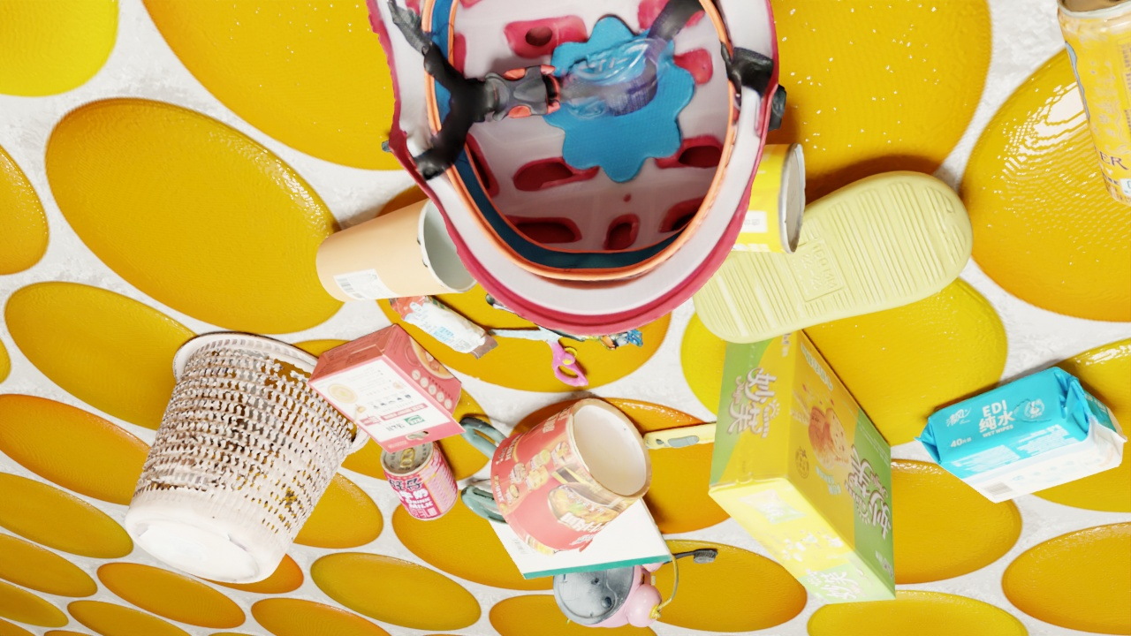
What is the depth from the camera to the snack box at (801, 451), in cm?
69.8
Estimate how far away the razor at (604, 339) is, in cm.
69.6
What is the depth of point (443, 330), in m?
0.729
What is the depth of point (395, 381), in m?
0.802
